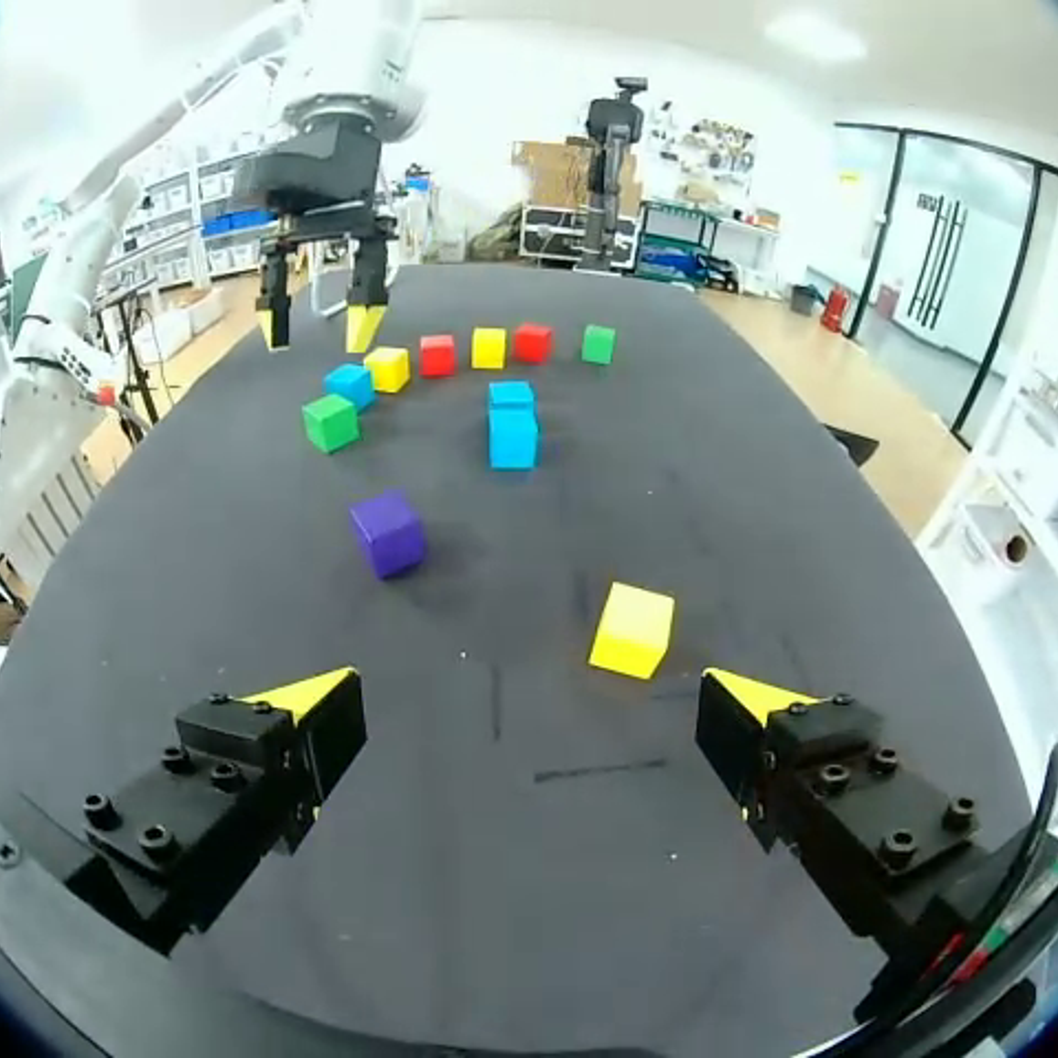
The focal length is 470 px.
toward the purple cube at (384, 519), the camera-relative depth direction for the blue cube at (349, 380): closer
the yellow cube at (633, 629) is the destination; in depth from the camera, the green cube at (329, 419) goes closer
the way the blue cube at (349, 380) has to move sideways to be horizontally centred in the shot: right.
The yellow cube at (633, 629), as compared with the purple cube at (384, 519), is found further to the right in the image.
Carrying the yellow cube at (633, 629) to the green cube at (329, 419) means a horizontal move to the left in the frame.
